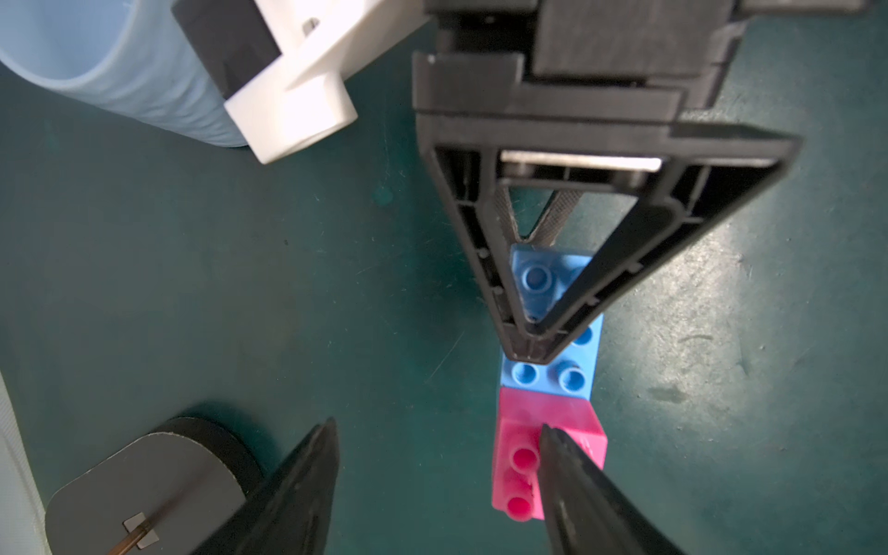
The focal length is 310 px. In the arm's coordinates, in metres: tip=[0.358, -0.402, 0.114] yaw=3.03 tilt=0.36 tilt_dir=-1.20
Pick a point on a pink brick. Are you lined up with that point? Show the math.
Pink brick: pixel (528, 409)
Spot straight below the gripper: (468, 332)
Error right in the picture ≈ 0.026 m
Error up in the picture ≈ 0.007 m, ignoring height (the point only appears below the landing spot because of the viewpoint)
Picture right, in the arm's axes = (cos(yaw), sin(yaw)) = (cos(3.03), sin(3.03)) = (-0.994, 0.111)
Picture up, in the arm's axes = (-sin(yaw), cos(yaw)) = (-0.111, -0.994)
Move = error right * picture right + error up * picture up = 0.026 * (-0.994, 0.111) + 0.007 * (-0.111, -0.994) = (-0.027, -0.004) m
Target = tip + move = (0.358, -0.402) + (-0.027, -0.004) = (0.331, -0.406) m
Distance to move = sqrt((-0.027)^2 + (-0.004)^2) = 0.027 m
Lined up (within 0.02 m)? 0.027 >= 0.02, so no
